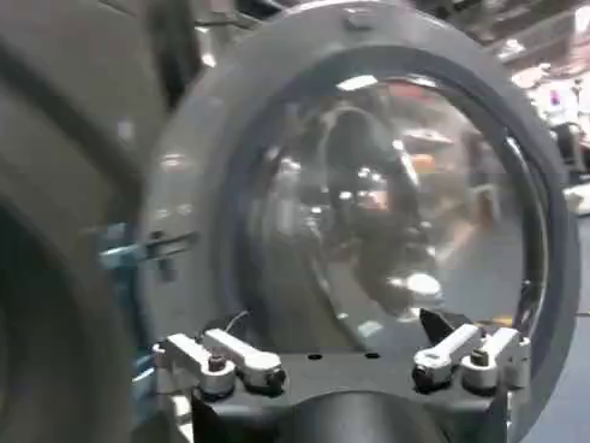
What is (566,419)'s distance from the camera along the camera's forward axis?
927mm

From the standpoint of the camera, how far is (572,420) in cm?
91.5

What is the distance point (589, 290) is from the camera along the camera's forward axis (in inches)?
69.06

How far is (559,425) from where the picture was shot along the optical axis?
3.004ft

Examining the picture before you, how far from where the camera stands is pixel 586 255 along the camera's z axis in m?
2.367

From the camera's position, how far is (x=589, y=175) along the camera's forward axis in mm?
4191
